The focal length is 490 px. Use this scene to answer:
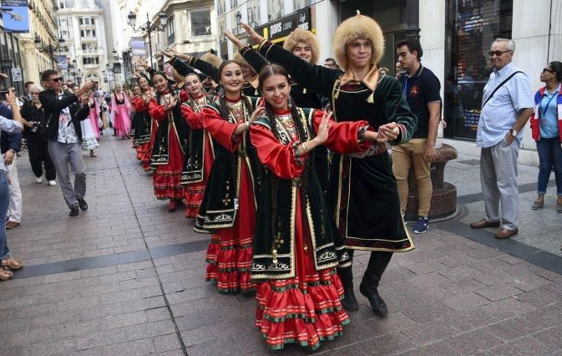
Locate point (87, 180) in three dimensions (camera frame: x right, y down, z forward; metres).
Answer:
(-4.13, 0.05, 10.24)

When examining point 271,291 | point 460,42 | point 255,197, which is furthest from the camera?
point 460,42

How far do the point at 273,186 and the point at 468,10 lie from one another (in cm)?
888

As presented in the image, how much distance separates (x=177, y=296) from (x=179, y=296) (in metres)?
0.02

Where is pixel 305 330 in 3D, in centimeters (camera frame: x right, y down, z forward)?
(15, 98, 315)

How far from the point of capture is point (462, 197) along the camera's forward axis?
7.03m

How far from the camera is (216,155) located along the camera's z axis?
422 centimetres

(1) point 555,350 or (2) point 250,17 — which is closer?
(1) point 555,350

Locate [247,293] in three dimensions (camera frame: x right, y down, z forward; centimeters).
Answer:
(-29, 99, 417)

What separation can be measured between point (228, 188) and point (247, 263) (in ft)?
2.18

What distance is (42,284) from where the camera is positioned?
462 cm

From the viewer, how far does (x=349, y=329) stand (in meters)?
3.54

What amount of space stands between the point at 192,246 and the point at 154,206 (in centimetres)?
239

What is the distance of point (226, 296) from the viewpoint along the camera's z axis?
4191 mm

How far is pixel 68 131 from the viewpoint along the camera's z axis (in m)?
6.87

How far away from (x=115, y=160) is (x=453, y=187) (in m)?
9.49

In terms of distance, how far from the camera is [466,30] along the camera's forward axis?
1042cm

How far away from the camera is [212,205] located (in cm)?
419

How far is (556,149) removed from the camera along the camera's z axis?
613 centimetres

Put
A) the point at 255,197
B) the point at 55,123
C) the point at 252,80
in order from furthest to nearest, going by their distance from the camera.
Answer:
the point at 55,123
the point at 252,80
the point at 255,197

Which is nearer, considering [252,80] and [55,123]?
[252,80]

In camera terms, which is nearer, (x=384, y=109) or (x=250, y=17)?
(x=384, y=109)

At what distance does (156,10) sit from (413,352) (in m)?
48.5
